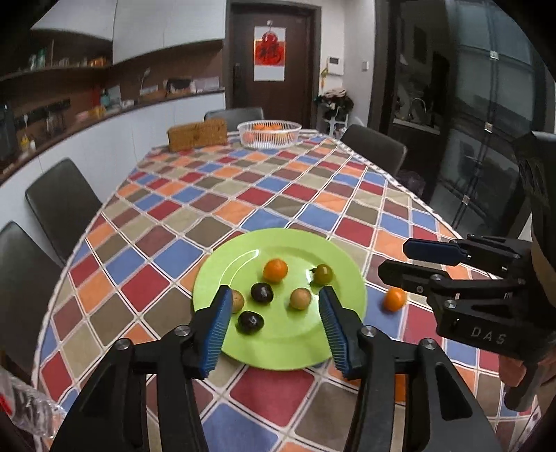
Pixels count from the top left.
The camera's distance to point (x=225, y=373) comes out to 7.4 inches.
Measured from the camera, point (x=327, y=222) is 15.8 inches away.
In this image, point (x=384, y=142) is behind point (x=398, y=200) by roughly 6.2 inches.
Looking through the camera, point (x=397, y=240) is about 14.3 inches away.
